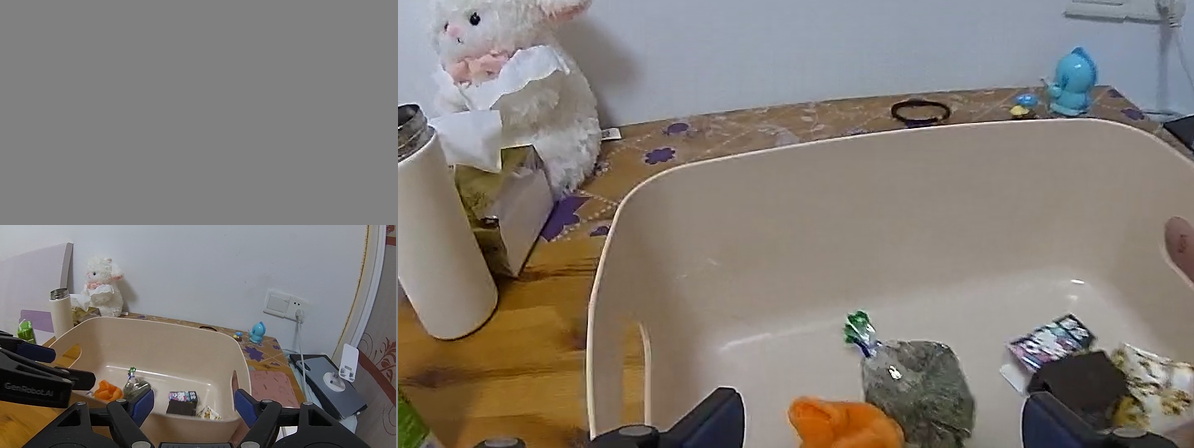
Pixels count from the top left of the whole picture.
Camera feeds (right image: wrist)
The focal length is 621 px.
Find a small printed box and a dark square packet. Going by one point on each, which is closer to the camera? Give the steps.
Small printed box: pixel (1051, 340), depth ≈ 33.4 cm
Dark square packet: pixel (1080, 385), depth ≈ 30.1 cm
Compare the depths: 30.1 < 33.4
Closer to the camera: dark square packet
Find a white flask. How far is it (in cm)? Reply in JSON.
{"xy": [424, 226], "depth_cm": 30.4}
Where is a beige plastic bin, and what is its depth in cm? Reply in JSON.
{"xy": [686, 209], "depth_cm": 30.5}
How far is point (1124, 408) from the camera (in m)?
0.300
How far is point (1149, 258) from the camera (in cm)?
35.3
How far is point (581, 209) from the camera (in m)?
0.479
